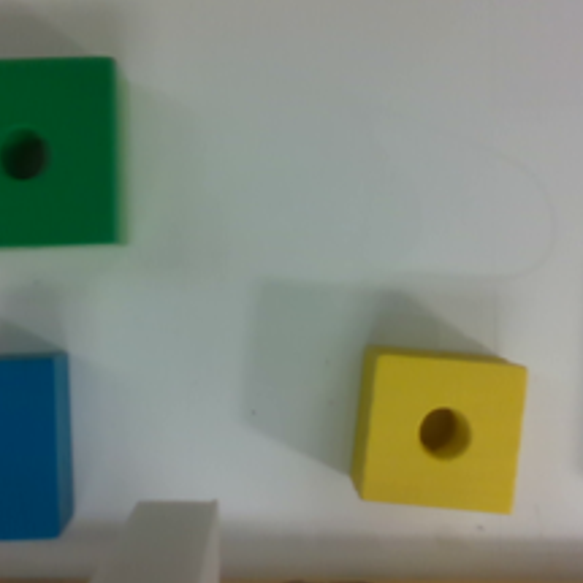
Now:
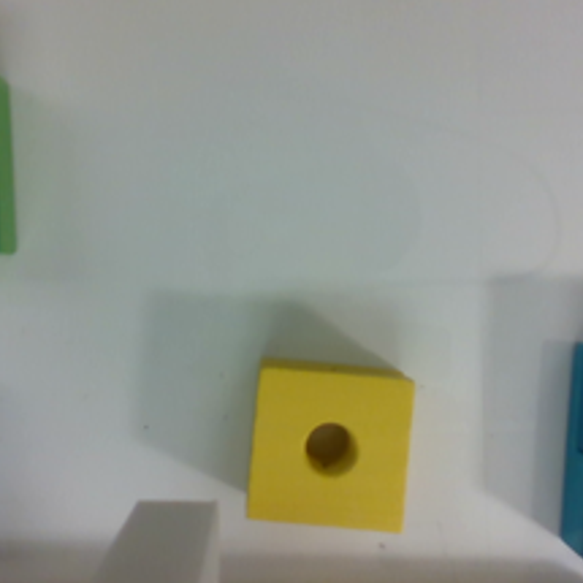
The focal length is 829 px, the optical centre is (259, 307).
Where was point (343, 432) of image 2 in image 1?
[451, 417]
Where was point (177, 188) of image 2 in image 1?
[285, 181]
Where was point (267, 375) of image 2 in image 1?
[383, 362]
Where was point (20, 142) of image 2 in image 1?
[133, 136]
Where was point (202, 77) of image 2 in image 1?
[310, 72]
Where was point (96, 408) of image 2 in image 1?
[205, 394]
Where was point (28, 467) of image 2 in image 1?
[140, 451]
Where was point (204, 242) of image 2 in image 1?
[311, 233]
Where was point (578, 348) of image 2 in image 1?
out of view
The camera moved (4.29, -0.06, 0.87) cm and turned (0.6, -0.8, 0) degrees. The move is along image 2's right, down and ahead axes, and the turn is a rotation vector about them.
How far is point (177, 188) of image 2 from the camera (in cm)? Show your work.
Same point in image 1: (285, 181)
Lens distortion: small
With the camera's turn undone = (285, 181) rotated by (-0.6, 0.8, 0) degrees = (297, 190)
Disparity in x = 297 - 177 = 120 px
Pixels from centre = 297 - 259 = 38 px
Depth = (focal length × move right - pixels from centre × move ahead) / disparity = (829 × 4.29 - 38 × 0.87) / 120 = (3556.41 - 33.06) / 120 = 3523.35 / 120 = 29.4 cm
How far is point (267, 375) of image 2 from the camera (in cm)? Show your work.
Same point in image 1: (383, 362)
Lens distortion: small
With the camera's turn undone = (383, 362) rotated by (-0.6, 0.8, 0) degrees = (395, 371)
Disparity in x = 395 - 267 = 128 px
Pixels from centre = 395 - 259 = 136 px
Depth = (focal length × move right - pixels from centre × move ahead) / disparity = (829 × 4.29 - 136 × 0.87) / 128 = (3556.41 - 118.32) / 128 = 3438.09 / 128 = 26.9 cm
